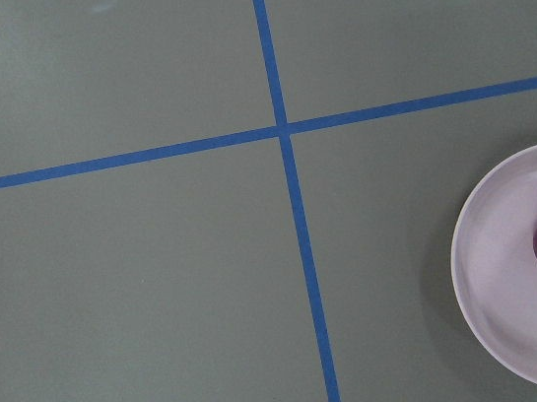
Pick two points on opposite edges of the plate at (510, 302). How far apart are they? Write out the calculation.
Physical span ≈ 16.7 cm
Edges: (507, 159), (507, 368)
Span in the image = 368 - 159 = 209 px
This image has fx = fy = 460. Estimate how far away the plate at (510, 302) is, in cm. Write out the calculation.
Depth = focal length * physical span / span in the image = 460 * 16.7 / 209 = 36.8 cm
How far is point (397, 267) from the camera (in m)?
0.398
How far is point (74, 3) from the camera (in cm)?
42.5
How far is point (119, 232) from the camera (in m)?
0.411
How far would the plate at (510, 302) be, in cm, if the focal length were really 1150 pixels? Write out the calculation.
Depth = focal length * physical span / span in the image = 1150 * 16.7 / 209 = 91.9 cm
